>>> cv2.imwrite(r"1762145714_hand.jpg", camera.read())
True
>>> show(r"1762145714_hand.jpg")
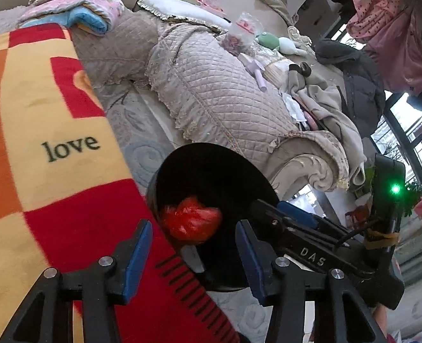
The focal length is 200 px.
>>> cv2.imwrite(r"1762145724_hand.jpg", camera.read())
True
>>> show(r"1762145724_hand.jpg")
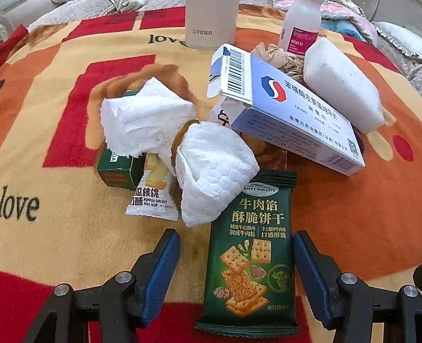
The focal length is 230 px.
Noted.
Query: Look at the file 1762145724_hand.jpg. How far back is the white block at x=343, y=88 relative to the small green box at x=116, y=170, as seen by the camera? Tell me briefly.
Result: Looks like 2.4 cm.
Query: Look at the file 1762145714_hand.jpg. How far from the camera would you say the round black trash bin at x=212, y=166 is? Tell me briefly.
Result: 30.0 cm from the camera.
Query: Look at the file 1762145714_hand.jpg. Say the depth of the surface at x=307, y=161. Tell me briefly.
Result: 57.2 cm.
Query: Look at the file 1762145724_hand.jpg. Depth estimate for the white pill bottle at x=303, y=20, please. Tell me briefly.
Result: 21.4 cm, roughly.
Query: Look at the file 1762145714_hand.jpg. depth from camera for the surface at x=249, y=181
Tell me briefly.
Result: Depth: 31.5 cm.
